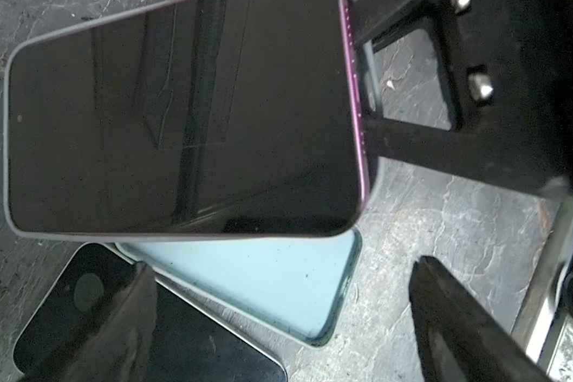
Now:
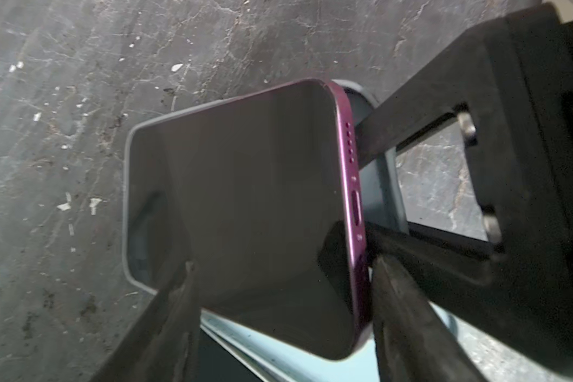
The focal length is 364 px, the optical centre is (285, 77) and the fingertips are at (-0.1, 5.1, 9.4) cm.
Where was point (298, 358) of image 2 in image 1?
[219, 279]
